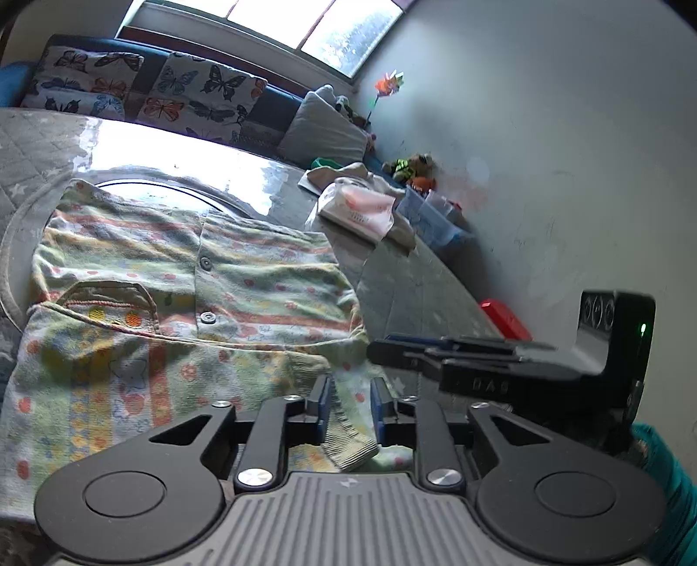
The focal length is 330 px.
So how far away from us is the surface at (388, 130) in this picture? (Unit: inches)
Around 87.9 inches

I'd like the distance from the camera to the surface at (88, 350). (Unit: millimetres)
Around 143 millimetres

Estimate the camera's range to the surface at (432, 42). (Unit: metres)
Around 1.917 metres

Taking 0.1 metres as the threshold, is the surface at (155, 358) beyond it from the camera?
Yes

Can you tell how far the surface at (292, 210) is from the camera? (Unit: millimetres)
Around 484 millimetres

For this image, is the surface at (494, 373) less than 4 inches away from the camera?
No

